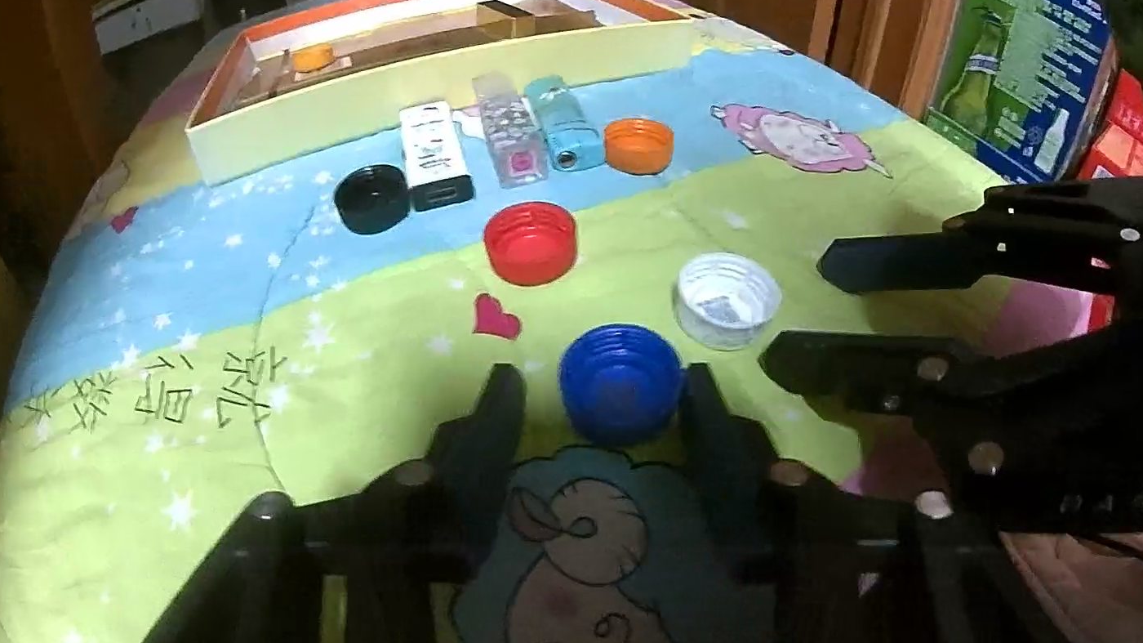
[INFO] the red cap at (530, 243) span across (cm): 3.0
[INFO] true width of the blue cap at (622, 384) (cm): 3.1
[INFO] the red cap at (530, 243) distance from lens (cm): 16.4
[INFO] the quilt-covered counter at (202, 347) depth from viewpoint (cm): 12.4
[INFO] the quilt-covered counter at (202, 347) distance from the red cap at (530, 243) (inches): 4.7
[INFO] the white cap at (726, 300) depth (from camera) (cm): 14.7
